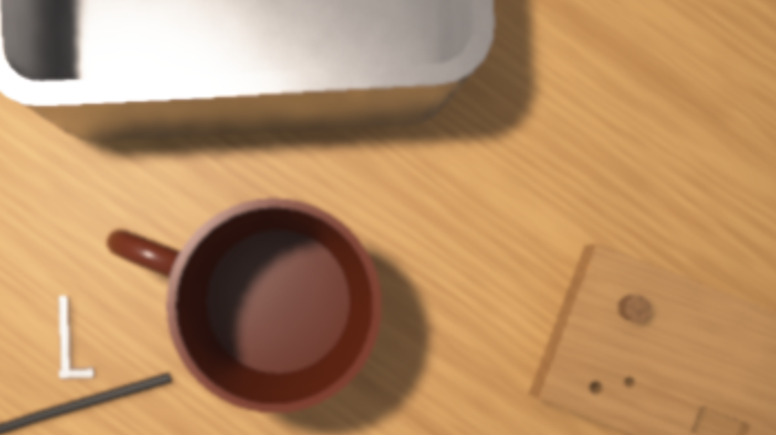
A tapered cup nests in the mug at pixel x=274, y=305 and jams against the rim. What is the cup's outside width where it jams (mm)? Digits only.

65

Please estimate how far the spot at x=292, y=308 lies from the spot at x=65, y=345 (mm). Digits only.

92

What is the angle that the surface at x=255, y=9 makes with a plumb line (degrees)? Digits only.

90

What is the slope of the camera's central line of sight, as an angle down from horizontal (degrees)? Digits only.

83

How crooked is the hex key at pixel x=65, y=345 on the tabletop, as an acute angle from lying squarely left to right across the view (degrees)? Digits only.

87

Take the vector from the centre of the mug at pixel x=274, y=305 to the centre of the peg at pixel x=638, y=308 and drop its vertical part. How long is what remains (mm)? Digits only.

137

